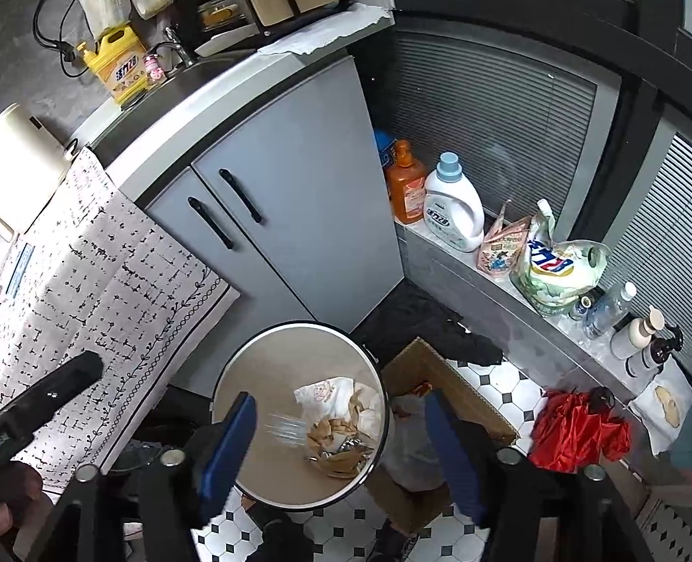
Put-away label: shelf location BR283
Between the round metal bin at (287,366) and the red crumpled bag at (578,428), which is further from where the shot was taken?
red crumpled bag
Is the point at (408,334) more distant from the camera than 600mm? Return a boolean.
true
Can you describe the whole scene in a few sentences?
A round bin with some crumpled waste inside stands on a black and white tiled floor, in front of a sink unit with grey doors. Bottles and bags of household products line a ledge on the right, with a crumpled red bag lying below them. A cloth with a black pattern hangs on the left, and dark gripper parts reach in from the bottom.
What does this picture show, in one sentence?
It shows a kitchen corner seen from above, with an open trash bin on the floor, grey cupboards under a sink and a ledge of cleaning products.
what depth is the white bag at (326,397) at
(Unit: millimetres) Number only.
553
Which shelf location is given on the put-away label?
The label gives shelf location BR283.
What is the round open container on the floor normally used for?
Holding trash
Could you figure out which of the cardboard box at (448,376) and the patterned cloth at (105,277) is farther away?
cardboard box
